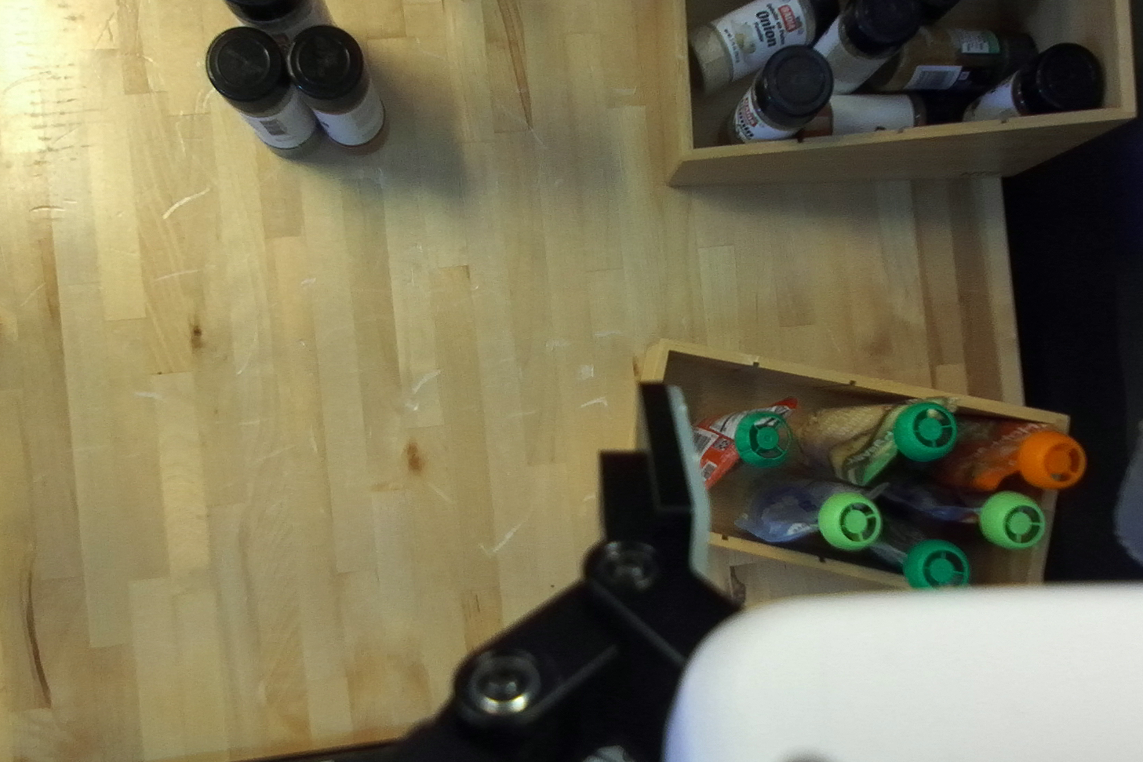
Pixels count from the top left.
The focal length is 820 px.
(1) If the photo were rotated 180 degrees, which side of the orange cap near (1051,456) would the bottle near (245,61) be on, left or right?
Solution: Right.
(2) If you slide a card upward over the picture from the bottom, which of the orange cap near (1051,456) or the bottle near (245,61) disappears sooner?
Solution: The orange cap.
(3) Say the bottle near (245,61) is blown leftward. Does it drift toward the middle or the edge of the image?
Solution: The edge.
